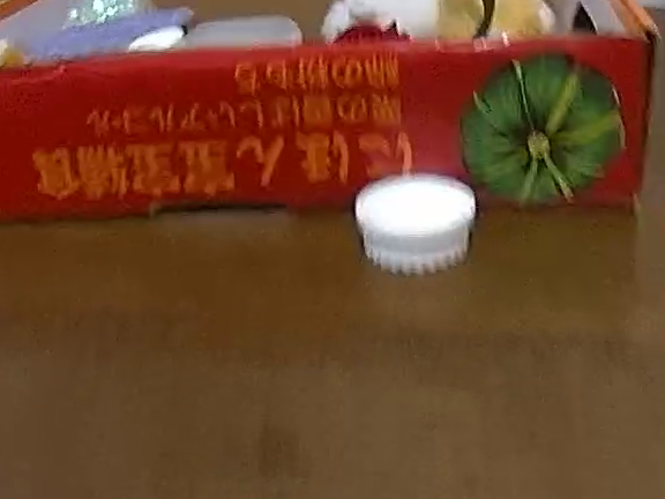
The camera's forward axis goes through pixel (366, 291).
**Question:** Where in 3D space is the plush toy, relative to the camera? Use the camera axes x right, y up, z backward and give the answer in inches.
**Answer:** (1.7, 6.4, -15.7)

